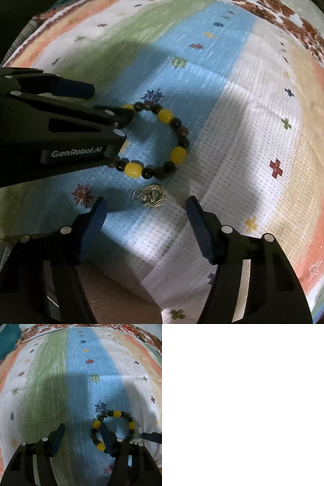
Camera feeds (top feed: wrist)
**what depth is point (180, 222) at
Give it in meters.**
Maybe 0.114 meters.

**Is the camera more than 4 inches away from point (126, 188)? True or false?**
true

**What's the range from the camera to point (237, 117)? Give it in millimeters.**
The depth is 131 millimeters.

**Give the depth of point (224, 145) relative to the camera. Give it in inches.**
Around 5.0 inches.

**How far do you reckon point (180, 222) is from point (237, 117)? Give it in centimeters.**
Around 10.9 centimeters, point to point.

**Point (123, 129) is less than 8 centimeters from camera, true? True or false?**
false

